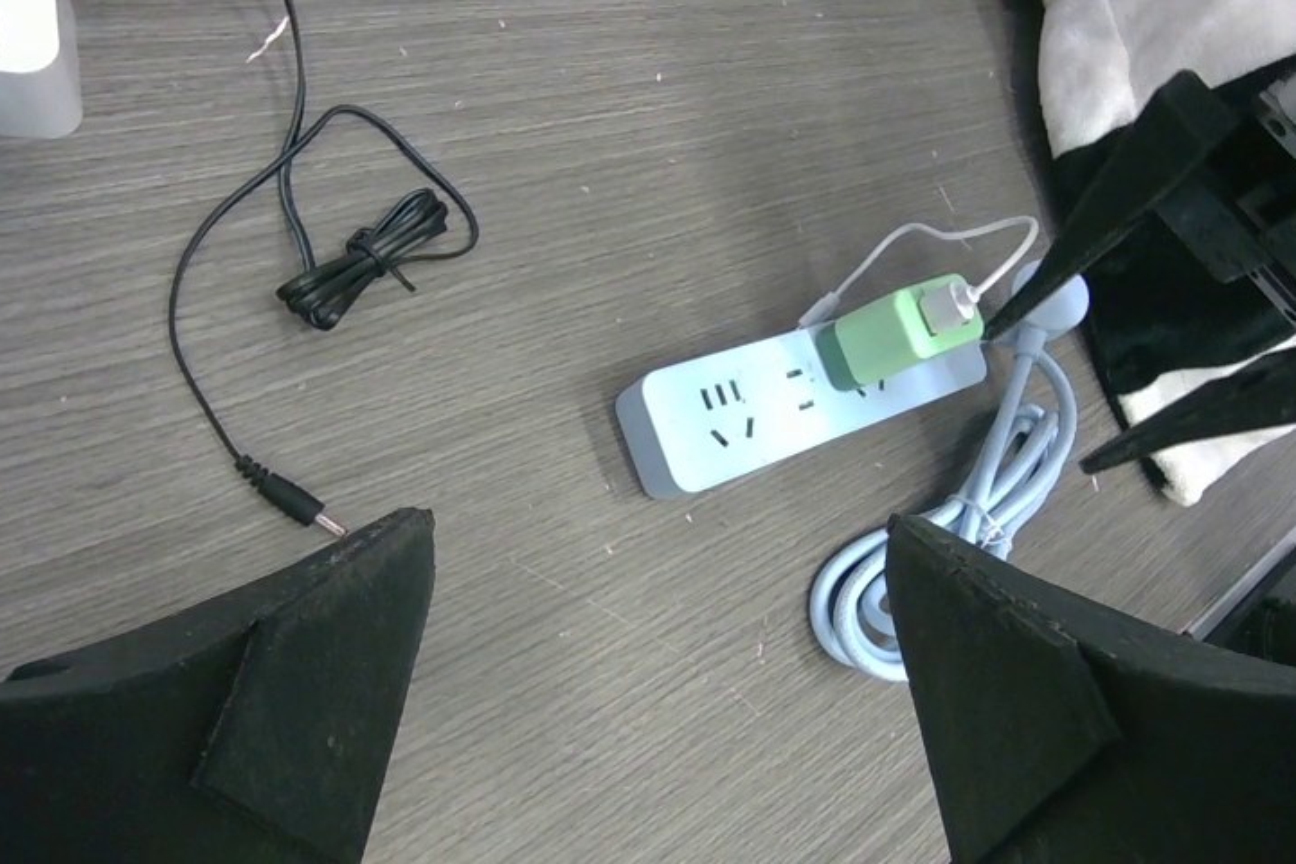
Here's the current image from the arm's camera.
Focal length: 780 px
Q1. Going by the picture, should the green adapter be shifted left or right to make it less off-centre?
A1. Left.

Q2. Panning which way, right or left, would be a mistake if you want the green adapter centred in the shot?
A2. Left.

